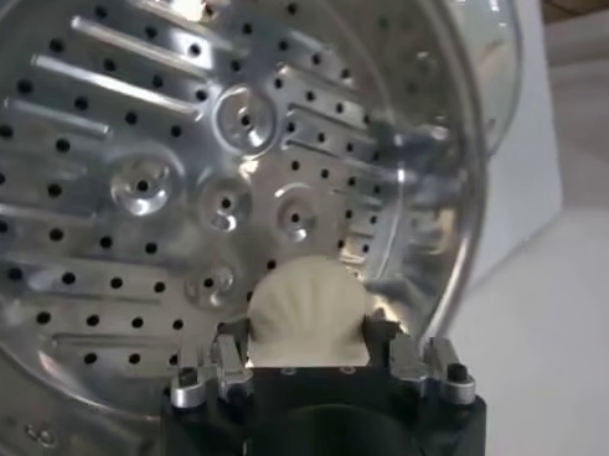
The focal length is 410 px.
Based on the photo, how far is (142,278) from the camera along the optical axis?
0.235 metres

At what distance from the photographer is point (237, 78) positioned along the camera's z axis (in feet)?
0.802

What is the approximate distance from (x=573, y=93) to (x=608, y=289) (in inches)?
30.77

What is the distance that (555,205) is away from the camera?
0.707m

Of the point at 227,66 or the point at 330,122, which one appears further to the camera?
the point at 330,122

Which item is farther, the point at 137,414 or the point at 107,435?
the point at 137,414

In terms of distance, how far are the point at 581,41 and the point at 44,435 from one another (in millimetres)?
1470

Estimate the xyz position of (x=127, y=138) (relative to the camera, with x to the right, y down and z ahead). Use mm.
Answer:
(-96, -49, 218)

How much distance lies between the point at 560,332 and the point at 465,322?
0.377 feet

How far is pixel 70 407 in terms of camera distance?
217 mm

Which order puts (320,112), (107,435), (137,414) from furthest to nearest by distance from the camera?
1. (320,112)
2. (137,414)
3. (107,435)

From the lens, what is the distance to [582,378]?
471 mm

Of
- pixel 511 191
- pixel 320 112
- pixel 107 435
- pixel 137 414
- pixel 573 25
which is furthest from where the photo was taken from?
pixel 573 25

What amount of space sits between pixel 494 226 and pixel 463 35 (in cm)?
44.9

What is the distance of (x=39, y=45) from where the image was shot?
18.8 centimetres

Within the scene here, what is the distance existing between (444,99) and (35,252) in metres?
0.253

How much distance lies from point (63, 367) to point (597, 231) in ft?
2.501

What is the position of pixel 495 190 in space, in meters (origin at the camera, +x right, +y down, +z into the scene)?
(0.283, -0.056, 0.616)

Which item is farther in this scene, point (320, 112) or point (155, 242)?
point (320, 112)

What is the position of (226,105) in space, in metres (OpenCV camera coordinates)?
(-0.047, -0.073, 0.244)

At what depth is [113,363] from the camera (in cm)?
23.5

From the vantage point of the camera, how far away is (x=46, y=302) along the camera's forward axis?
21.1 cm

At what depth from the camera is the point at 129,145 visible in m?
0.220
